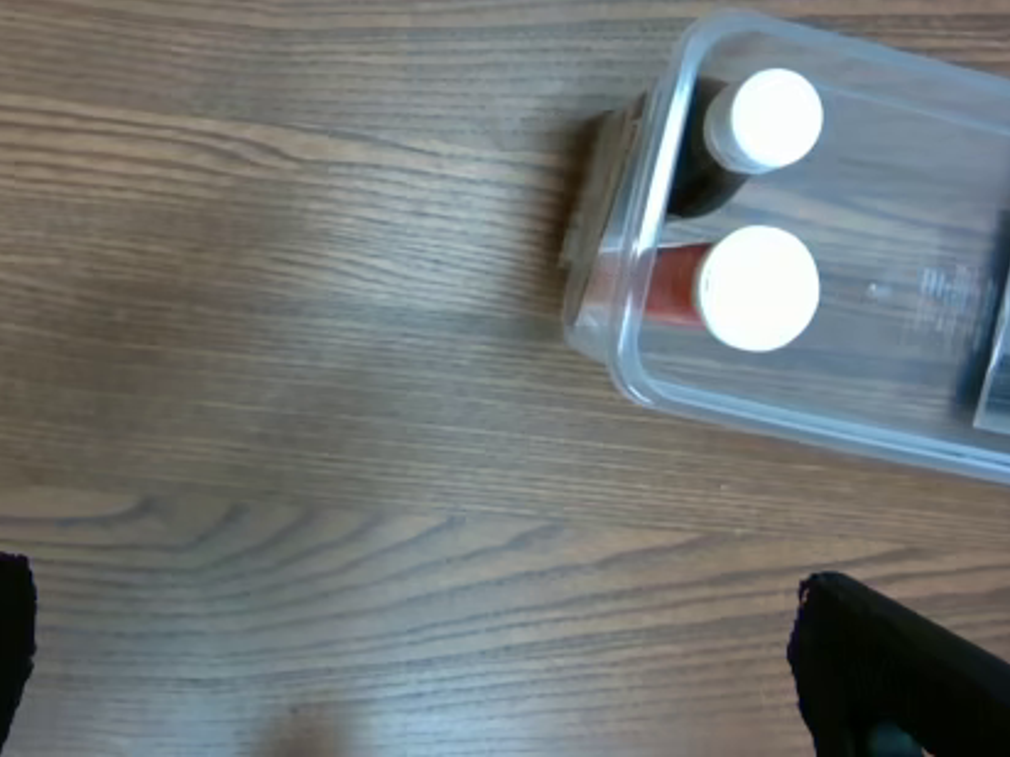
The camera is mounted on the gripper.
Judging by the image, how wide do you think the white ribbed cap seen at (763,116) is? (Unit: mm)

34 millimeters

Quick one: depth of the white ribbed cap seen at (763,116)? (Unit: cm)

23.8 centimeters

